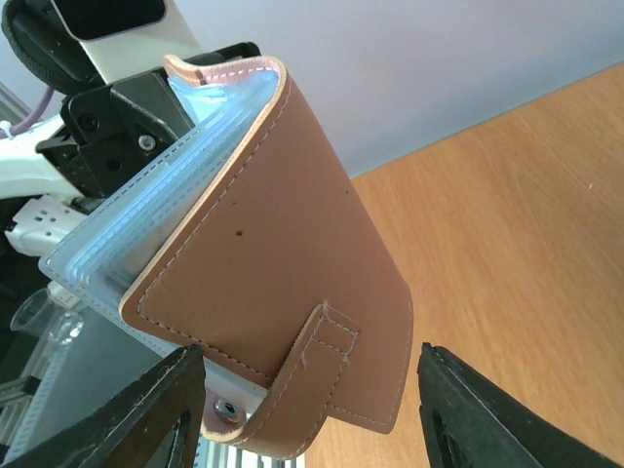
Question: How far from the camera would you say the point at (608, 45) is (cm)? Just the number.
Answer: 60.1

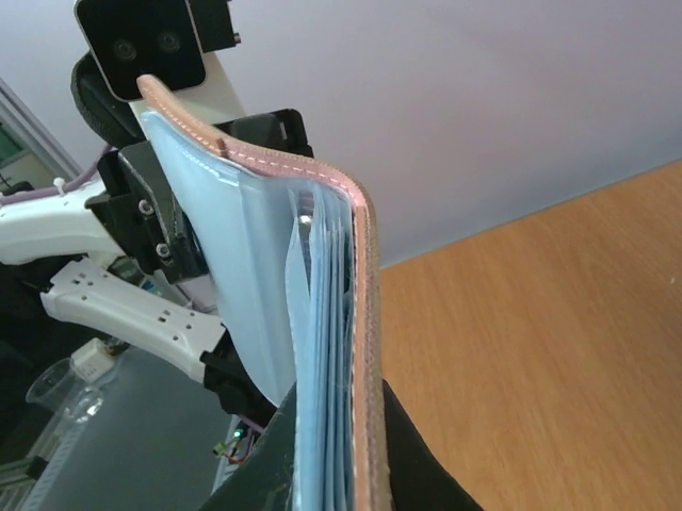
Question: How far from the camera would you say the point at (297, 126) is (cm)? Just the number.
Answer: 21.6

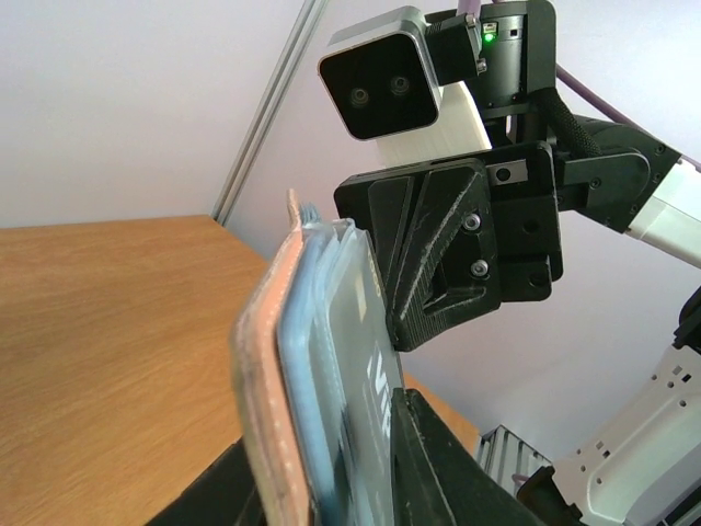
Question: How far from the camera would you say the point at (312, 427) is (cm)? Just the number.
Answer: 6.8

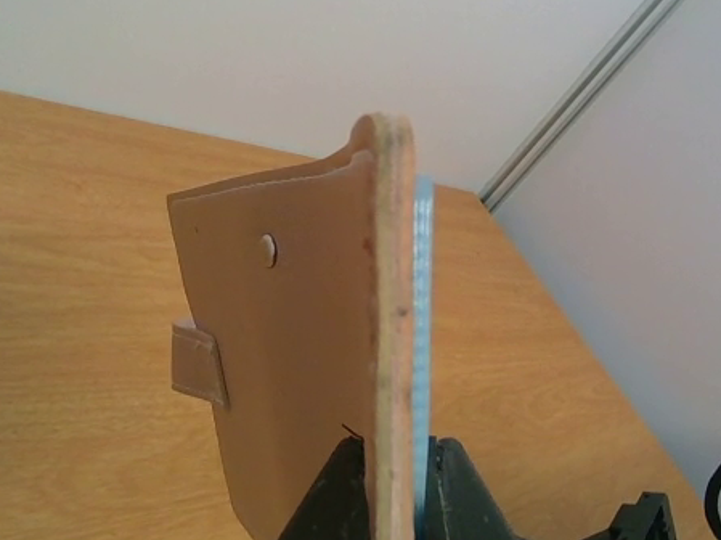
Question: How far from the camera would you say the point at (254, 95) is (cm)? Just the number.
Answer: 66.0

